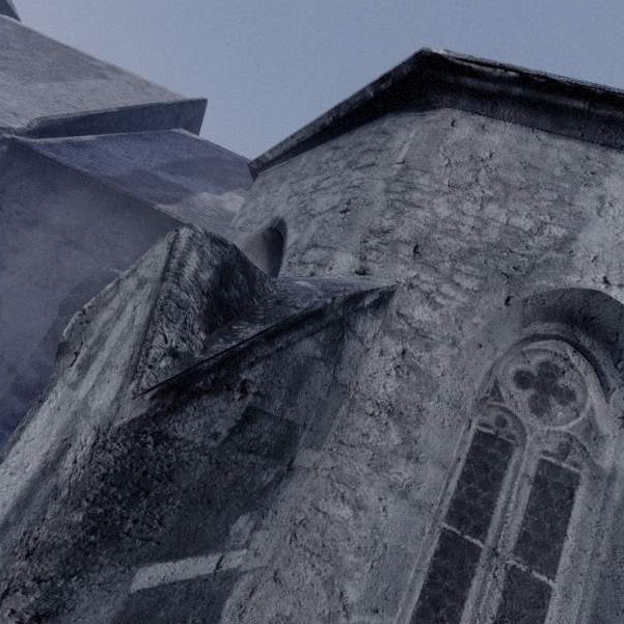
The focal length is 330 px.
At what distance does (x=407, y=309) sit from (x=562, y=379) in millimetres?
1118

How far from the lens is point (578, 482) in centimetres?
194

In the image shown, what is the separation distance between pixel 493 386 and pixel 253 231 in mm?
2684

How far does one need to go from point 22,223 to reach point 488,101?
915 centimetres

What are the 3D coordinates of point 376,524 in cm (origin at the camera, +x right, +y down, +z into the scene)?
(34, 114, 176)

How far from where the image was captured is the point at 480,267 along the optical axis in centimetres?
216

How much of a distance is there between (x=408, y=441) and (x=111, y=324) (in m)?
1.59

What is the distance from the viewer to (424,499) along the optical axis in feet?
6.21

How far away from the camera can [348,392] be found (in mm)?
1940

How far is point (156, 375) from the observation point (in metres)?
0.94

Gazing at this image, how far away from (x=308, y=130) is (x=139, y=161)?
734 cm

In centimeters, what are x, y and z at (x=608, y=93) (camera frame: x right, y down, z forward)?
(196, -144, 220)

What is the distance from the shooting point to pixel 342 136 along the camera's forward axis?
10.9ft

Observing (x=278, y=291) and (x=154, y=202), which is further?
(x=154, y=202)

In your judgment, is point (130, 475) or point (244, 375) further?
point (244, 375)

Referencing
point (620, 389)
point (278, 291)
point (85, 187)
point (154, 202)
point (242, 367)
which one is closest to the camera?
point (242, 367)

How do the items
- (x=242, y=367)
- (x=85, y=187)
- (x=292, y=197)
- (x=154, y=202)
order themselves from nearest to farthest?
1. (x=242, y=367)
2. (x=292, y=197)
3. (x=154, y=202)
4. (x=85, y=187)

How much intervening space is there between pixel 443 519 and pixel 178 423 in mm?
1758

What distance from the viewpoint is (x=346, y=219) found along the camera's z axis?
8.29ft

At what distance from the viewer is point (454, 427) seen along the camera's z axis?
79.5 inches

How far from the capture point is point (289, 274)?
2.61 meters

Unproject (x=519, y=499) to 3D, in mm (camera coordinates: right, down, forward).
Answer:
(1237, 1118, 1953)
